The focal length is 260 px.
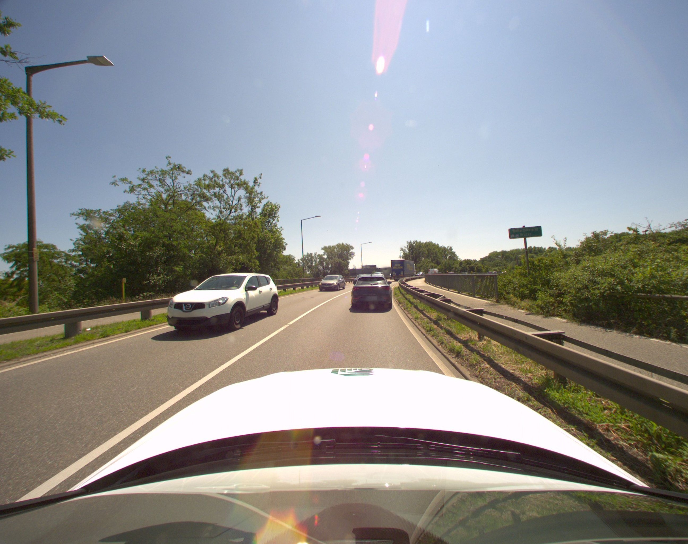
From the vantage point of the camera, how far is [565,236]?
8.07 m

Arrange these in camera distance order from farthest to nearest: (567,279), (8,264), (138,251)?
(8,264) → (138,251) → (567,279)

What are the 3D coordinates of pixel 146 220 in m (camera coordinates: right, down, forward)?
(-13.92, -3.42, 17.71)

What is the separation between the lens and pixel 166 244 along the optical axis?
14.3 m

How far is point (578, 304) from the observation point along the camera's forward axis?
598 cm

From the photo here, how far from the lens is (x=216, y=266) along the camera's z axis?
17.5 metres

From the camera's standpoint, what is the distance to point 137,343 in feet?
19.3

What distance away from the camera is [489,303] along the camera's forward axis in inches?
365

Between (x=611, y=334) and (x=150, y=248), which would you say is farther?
(x=150, y=248)

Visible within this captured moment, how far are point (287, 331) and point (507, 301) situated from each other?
7588mm

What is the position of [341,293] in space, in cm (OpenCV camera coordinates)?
(-54, 173, 1977)

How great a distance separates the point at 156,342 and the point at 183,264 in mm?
14734

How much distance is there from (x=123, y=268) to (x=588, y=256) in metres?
20.3

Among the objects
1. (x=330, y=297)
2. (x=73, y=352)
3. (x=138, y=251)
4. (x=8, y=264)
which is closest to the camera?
(x=73, y=352)

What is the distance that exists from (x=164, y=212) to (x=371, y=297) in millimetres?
14810

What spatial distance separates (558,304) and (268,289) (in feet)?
28.3

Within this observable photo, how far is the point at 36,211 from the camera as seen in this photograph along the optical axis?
8.59 metres

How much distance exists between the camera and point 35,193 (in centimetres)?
855

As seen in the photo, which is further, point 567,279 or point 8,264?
point 8,264

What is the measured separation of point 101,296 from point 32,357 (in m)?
8.38

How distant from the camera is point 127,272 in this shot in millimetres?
12675

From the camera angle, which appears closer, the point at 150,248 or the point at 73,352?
the point at 73,352

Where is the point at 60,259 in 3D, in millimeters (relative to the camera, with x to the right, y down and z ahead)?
(-26282, -1031, 23460)
